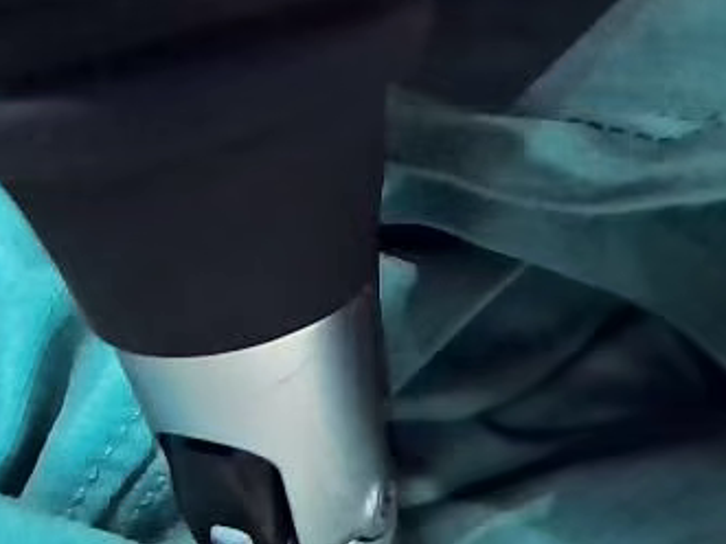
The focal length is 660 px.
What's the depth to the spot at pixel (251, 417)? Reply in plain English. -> The depth of the spot at pixel (251, 417) is 2.7 inches.
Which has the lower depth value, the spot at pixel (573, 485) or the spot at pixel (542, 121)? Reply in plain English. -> Measured from the camera, the closer of the spot at pixel (573, 485) and the spot at pixel (542, 121) is the spot at pixel (542, 121).
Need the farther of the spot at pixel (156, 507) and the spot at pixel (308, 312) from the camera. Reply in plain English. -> Between the spot at pixel (156, 507) and the spot at pixel (308, 312), the object deeper in the scene is the spot at pixel (156, 507).
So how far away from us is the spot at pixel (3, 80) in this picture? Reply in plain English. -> From the lens, the spot at pixel (3, 80) is about 2.0 inches away.
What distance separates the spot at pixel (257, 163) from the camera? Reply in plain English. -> Measured from the camera, the spot at pixel (257, 163) is 2.2 inches away.
